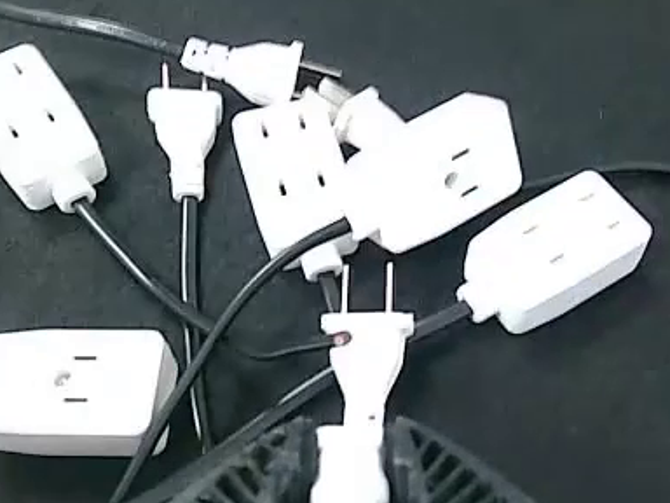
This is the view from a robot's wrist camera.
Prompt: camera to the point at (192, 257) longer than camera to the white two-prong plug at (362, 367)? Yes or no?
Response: Yes.

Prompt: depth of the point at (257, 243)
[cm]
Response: 25.0 cm.

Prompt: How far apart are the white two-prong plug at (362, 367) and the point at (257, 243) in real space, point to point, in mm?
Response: About 61 mm.

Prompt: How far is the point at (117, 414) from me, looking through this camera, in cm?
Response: The camera is 20.3 cm from the point at (117, 414).

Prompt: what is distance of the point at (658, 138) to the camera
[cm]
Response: That's 25.7 cm.

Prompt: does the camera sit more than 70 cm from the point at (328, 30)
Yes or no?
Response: No.

